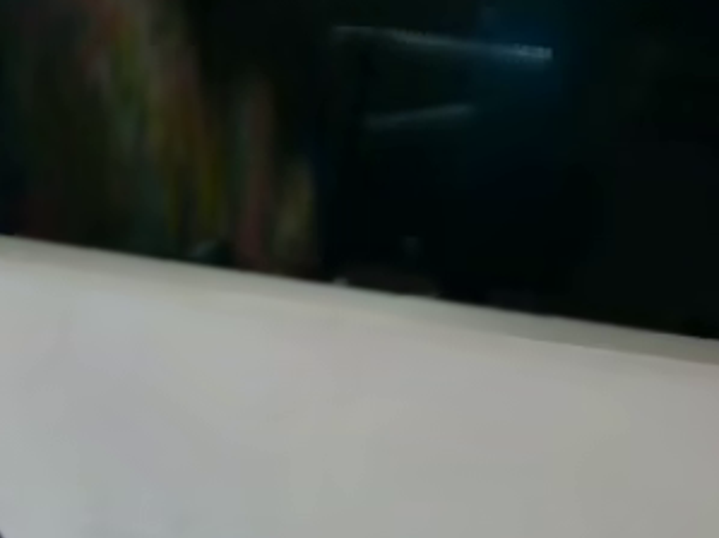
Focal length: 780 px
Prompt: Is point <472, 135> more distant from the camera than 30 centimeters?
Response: Yes.

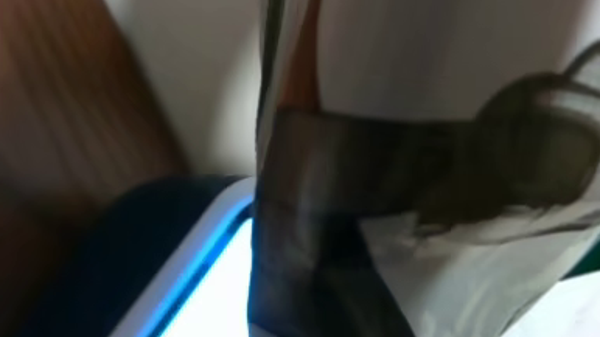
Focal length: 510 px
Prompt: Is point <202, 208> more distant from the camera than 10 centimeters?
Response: Yes.

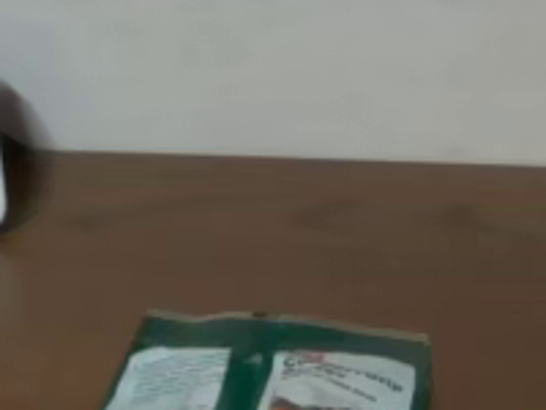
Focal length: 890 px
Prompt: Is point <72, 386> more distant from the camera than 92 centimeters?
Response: No.

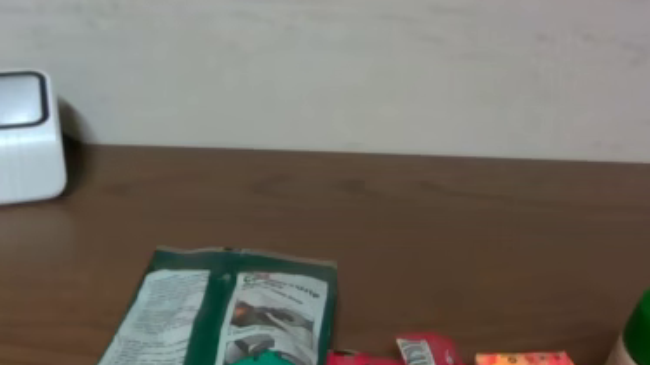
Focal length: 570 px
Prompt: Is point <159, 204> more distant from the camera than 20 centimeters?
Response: Yes.

